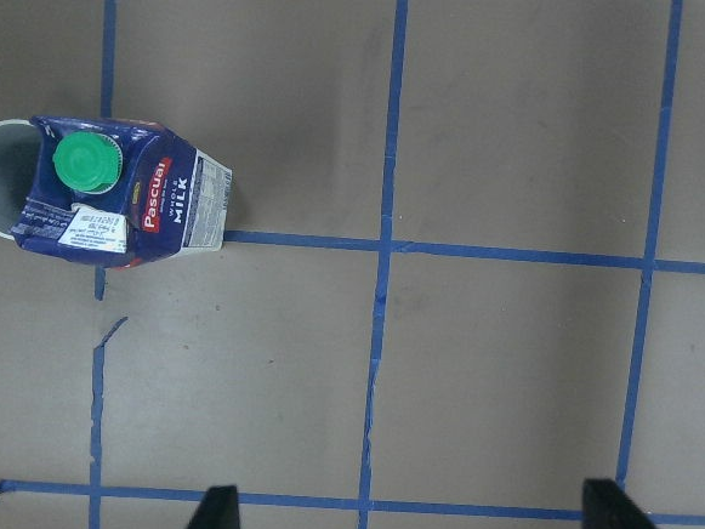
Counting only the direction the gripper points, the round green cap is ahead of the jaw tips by 14 centimeters.
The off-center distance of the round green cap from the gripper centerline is 16 centimeters to the left.
